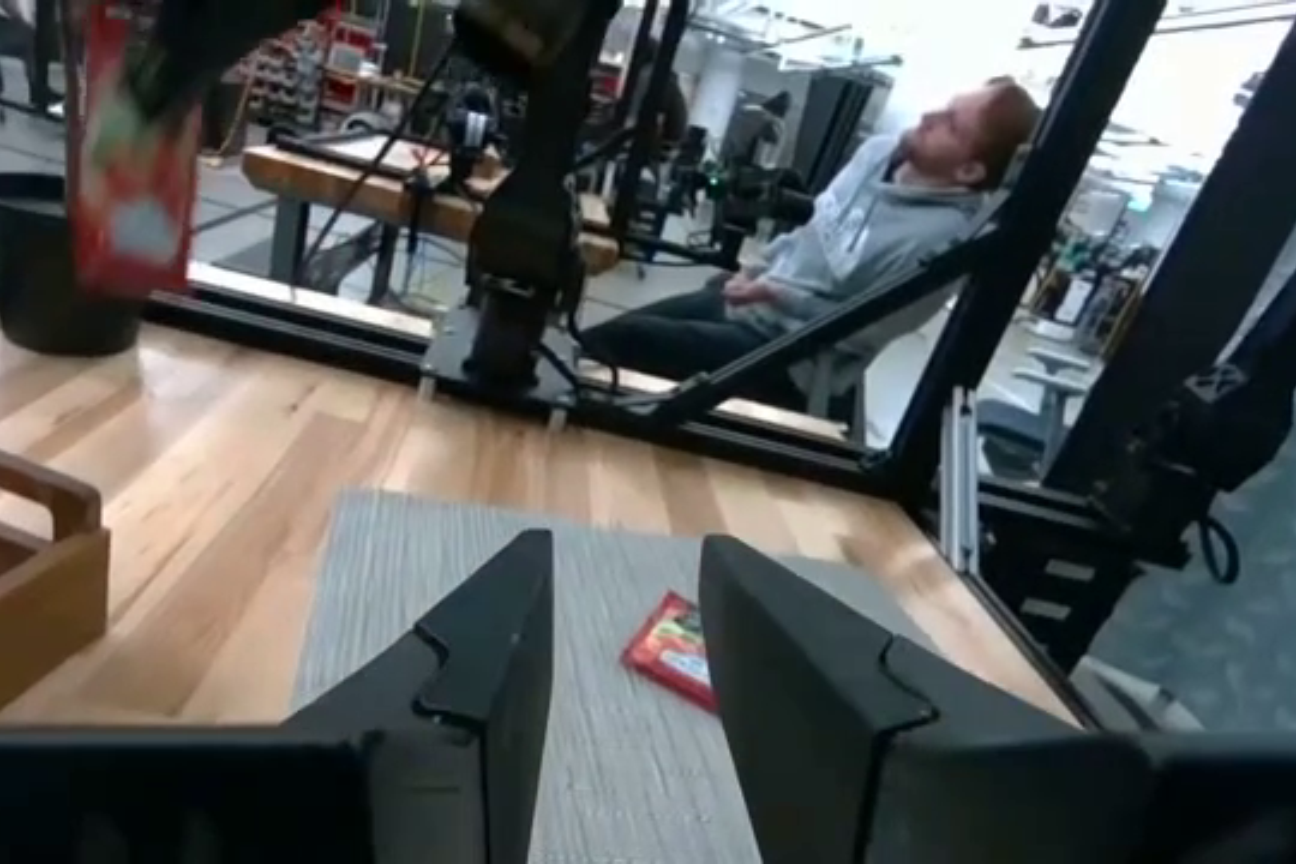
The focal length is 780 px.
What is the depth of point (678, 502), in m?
0.566
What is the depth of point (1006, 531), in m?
0.684
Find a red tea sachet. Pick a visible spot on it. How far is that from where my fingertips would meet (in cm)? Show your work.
Where the fingertips would meet: pixel (645, 576), depth ≈ 11.0 cm
Red tea sachet: pixel (138, 166), depth ≈ 23.6 cm
Ahead = object depth - fingertip depth = 23.6 - 11.0 = 12.6 cm
Right of the fingertips ≈ -14.4 cm
Down from the fingertips ≈ -10.3 cm
Total distance = √(ahead² + right² + down²) = √(12.6² + (-14.4)² + (-10.3)²) = 21.7 cm
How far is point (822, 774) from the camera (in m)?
0.070
